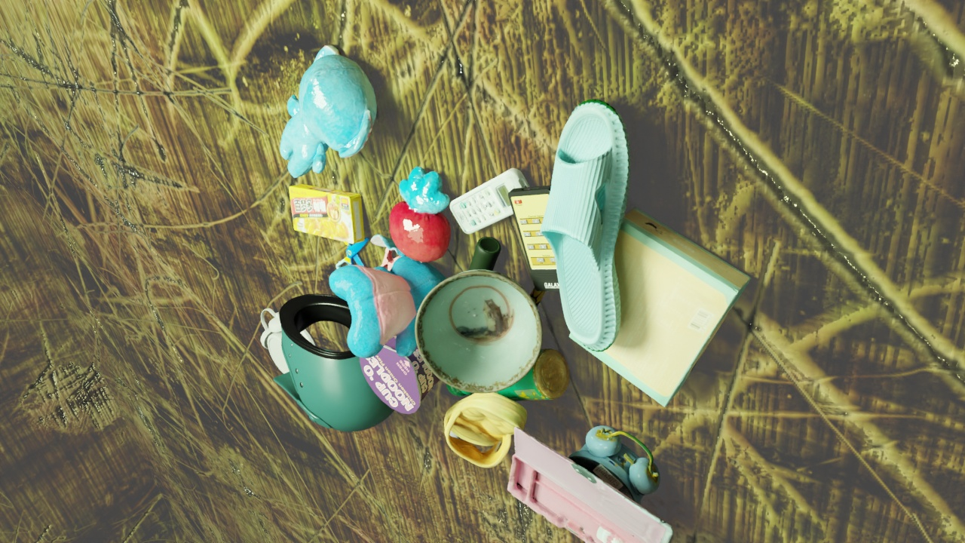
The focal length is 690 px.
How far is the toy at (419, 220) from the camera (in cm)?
94.1
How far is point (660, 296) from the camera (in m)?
0.751
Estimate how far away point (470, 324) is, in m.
0.849
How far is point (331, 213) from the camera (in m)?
1.086
